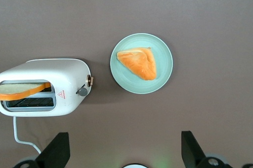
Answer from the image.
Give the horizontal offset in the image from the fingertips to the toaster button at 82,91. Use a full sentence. In the left-right direction, the toaster button at 82,91 is displaced from the claw by 14.2 cm to the left.
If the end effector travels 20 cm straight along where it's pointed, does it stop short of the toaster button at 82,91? Yes
